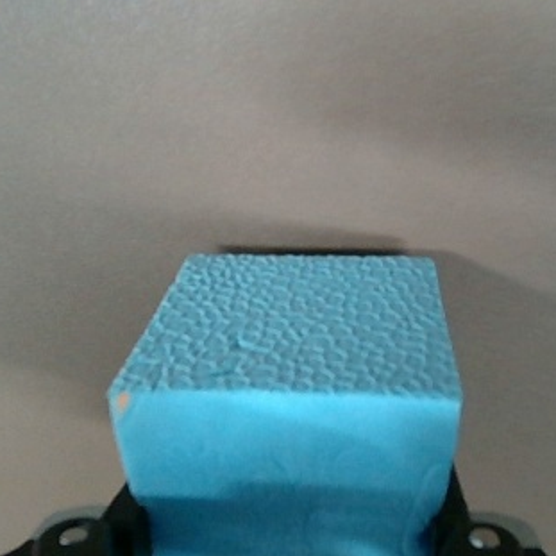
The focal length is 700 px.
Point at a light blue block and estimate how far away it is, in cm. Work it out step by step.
Position in the image: (285, 395)
Edges: (122, 455), (451, 455)
Span in the image = 451 - 122 = 329 px
Actual span: about 5.6 cm
Depth = focal length * actual span / span in the image = 700 * 5.6 / 329 = 11.9 cm
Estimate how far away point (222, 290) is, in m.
0.148
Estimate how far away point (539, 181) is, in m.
0.172
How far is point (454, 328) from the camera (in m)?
0.186
